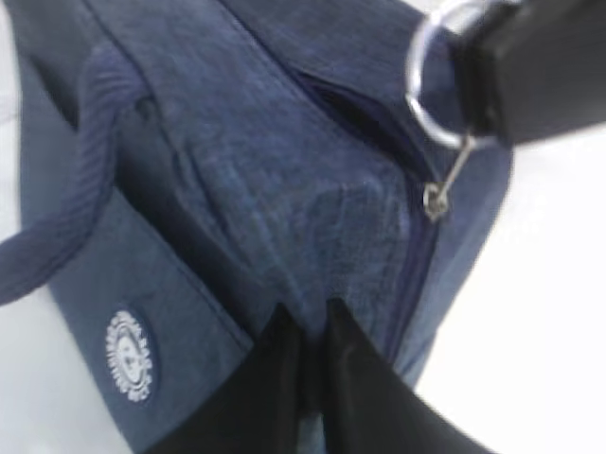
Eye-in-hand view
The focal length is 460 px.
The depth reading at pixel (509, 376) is twenty-six centimetres.
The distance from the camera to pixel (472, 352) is twenty-seven centimetres.
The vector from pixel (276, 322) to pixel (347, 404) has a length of three centimetres.
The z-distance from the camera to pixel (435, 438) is six centimetres.
